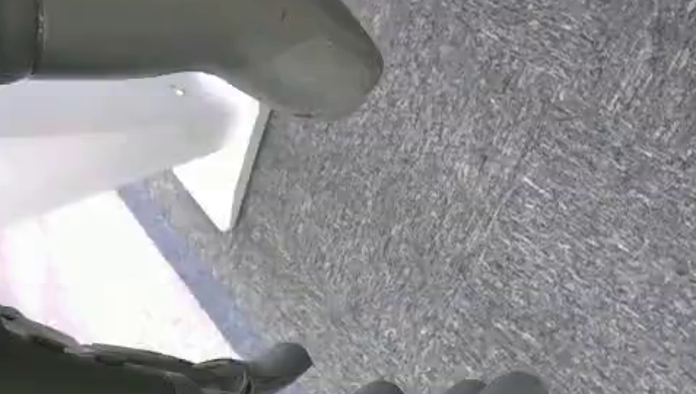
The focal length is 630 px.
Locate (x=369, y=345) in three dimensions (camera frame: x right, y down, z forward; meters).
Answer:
(0.040, 0.267, 1.120)

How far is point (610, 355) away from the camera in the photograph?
791 millimetres

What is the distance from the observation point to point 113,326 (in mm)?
1947

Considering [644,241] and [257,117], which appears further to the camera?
[257,117]

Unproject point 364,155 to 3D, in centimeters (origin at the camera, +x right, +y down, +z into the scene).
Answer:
(2.8, -7.0, 109.1)

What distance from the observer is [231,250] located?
1428 millimetres

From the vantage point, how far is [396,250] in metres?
1.054

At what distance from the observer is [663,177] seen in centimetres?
72.9

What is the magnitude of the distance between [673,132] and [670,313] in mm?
215

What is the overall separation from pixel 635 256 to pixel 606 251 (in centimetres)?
3.7

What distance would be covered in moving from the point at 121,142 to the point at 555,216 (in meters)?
0.771

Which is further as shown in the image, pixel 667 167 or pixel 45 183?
pixel 45 183

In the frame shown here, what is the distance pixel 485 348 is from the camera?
3.062ft

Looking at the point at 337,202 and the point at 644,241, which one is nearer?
the point at 644,241

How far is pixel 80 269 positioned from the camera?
81.14 inches

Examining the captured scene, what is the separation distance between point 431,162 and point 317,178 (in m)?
0.277

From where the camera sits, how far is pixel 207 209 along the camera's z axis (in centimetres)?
145.9

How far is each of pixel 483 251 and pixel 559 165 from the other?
0.175 m

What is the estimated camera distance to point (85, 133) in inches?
43.67

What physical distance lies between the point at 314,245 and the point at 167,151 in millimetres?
343

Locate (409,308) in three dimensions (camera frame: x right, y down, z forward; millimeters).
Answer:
(103, 187, 1042)
